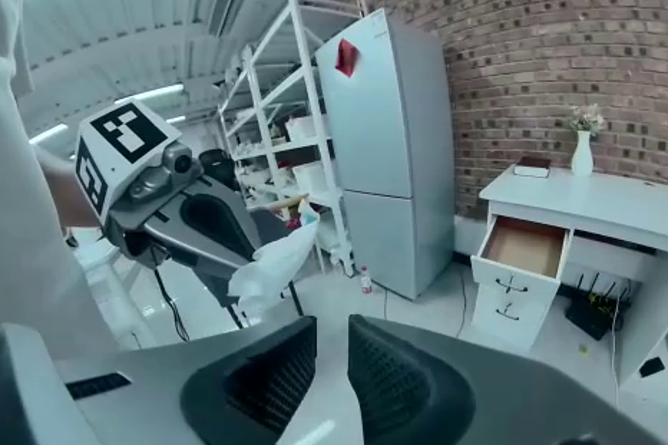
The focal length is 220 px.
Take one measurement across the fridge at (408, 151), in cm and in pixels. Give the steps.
Actual size ≈ 73.7 cm
Endpoints: (336, 165), (452, 144)
Apparent size = √((452 − 336)² + (165 − 144)²) = 118 px
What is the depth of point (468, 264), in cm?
145.9
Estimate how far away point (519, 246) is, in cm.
73.8
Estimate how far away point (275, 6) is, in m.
1.934
